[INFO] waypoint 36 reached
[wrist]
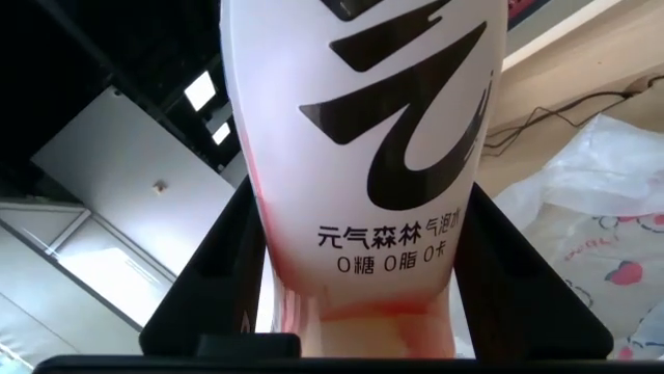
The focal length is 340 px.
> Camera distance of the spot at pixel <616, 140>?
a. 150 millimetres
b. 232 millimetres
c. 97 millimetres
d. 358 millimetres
d.
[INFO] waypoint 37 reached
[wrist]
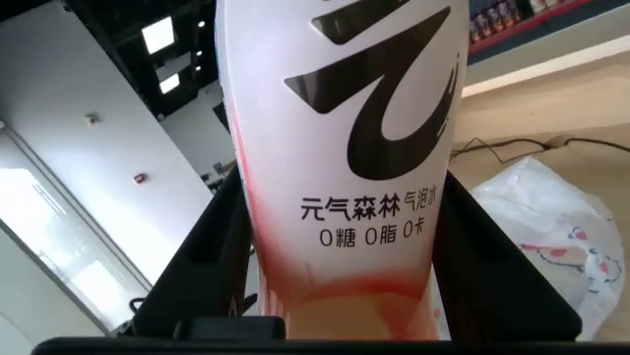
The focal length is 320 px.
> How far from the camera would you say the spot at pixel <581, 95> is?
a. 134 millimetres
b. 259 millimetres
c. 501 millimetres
c.
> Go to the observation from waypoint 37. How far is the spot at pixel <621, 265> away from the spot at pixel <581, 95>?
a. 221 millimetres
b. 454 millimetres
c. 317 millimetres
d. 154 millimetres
c.
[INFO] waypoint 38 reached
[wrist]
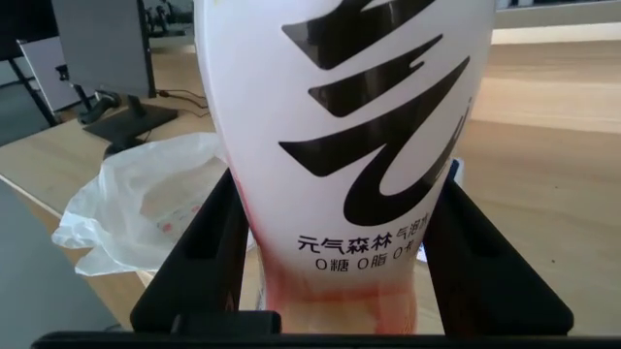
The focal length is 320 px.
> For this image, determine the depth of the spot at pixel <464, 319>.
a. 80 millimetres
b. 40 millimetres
a.
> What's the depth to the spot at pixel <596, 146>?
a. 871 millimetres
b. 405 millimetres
b.
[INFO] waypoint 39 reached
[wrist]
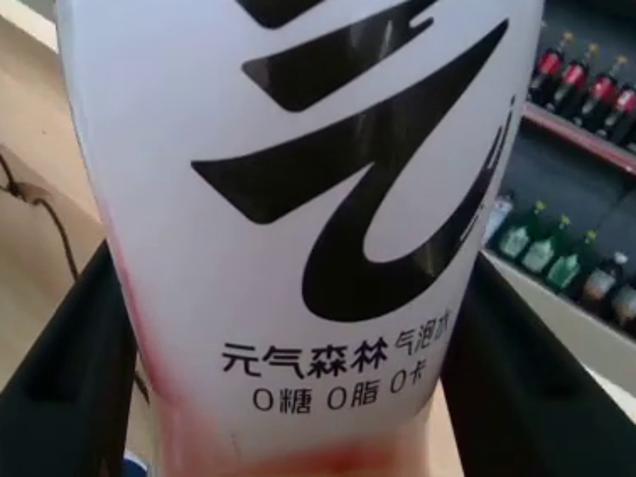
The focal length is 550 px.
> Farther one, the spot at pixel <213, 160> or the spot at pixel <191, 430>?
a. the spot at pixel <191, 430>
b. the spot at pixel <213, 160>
a.
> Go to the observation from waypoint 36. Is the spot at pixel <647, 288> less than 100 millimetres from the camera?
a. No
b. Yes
a.
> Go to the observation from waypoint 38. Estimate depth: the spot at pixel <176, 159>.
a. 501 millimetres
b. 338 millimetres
a.
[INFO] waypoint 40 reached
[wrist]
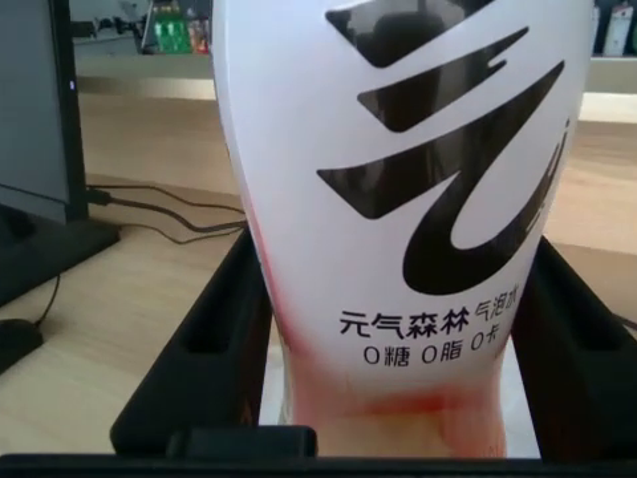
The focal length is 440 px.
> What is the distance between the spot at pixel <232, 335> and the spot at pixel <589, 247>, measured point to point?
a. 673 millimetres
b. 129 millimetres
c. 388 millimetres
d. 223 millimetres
c.
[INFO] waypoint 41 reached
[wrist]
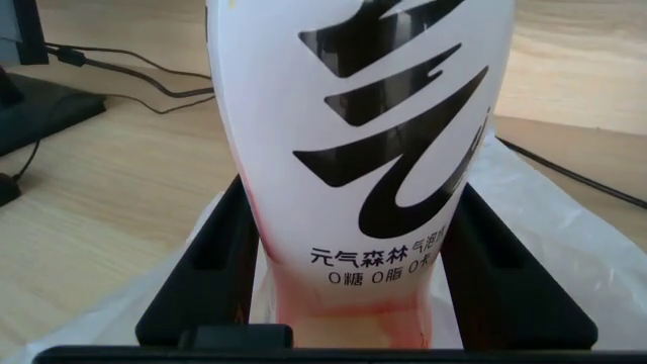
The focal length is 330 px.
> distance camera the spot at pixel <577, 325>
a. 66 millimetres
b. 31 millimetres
a.
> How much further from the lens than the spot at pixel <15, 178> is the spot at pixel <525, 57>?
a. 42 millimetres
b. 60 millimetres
a.
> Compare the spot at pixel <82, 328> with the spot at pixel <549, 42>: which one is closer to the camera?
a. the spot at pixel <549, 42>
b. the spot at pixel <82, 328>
b.
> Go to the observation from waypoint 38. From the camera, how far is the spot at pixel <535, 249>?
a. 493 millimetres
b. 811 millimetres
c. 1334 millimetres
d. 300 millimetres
d.
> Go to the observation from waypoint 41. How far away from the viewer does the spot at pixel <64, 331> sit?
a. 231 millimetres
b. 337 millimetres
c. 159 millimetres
c.
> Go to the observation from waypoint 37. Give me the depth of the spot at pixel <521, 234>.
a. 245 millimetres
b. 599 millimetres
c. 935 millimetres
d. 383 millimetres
d.
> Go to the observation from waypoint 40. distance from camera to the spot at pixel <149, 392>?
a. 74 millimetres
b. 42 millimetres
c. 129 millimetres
a.
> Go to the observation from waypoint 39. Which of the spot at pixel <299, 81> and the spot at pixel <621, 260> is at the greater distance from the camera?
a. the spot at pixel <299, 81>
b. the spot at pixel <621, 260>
b.
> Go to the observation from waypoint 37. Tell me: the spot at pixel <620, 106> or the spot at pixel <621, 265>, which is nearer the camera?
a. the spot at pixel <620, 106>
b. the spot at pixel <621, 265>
b.
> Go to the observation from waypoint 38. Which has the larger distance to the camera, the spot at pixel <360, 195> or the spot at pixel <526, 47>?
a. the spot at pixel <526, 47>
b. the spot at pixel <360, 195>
a.
